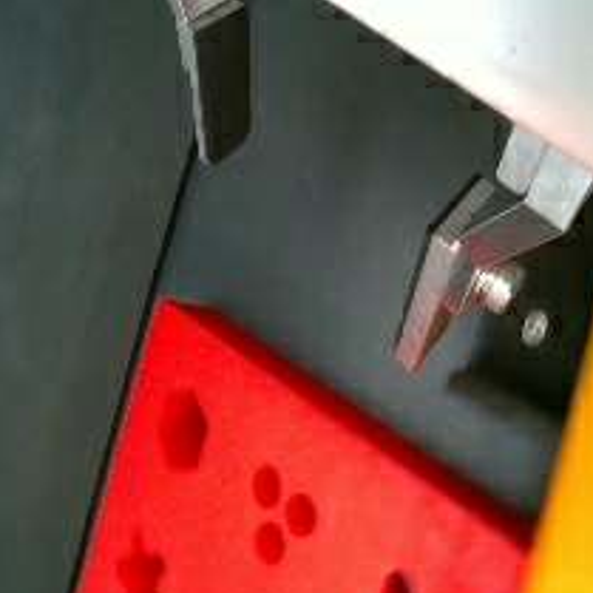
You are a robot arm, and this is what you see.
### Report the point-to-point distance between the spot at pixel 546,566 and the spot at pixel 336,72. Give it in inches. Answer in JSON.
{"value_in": 8.8}

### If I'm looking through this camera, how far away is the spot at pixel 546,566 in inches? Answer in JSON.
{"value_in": 5.0}

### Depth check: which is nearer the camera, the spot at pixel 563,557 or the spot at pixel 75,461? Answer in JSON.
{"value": "spot at pixel 563,557"}

